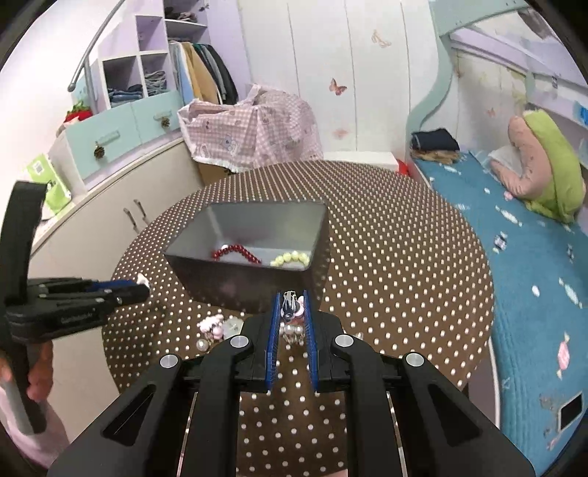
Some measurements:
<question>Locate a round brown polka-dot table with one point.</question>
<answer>column 404, row 264</answer>
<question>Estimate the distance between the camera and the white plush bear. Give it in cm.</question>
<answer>Not in this picture</answer>
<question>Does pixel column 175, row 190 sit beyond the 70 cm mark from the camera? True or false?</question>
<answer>True</answer>
